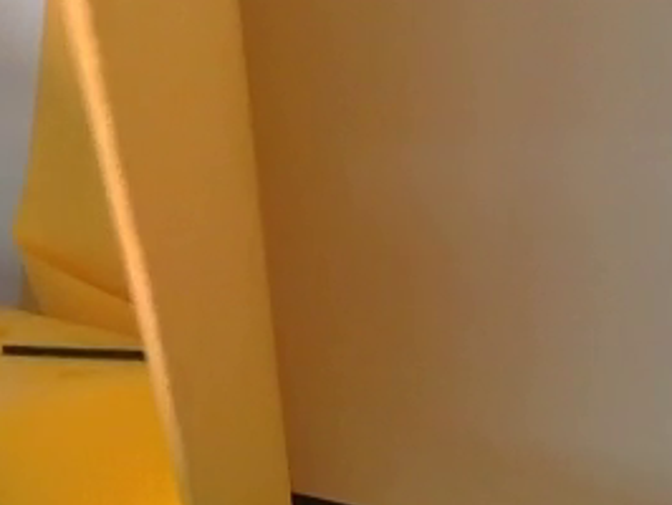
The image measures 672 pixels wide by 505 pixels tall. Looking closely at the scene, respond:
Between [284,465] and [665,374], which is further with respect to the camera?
[284,465]

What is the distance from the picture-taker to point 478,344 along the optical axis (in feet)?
0.313

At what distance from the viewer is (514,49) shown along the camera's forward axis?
0.291 ft

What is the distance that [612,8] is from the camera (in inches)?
3.25

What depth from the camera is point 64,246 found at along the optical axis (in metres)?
0.132

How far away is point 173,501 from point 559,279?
50 millimetres

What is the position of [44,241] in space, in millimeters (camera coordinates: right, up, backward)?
(-41, 2, -136)

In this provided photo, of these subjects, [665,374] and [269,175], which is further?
[269,175]

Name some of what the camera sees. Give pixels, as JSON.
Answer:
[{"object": "paper", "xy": [157, 135]}]

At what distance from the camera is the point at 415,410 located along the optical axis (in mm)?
101

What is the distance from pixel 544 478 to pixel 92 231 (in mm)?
65

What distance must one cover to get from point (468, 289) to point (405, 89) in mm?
20

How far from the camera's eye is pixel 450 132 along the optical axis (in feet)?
0.308

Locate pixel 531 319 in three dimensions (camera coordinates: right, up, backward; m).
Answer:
(0.017, -0.006, -0.091)

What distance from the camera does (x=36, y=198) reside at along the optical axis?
5.33 inches

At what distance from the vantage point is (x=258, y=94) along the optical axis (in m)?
0.108
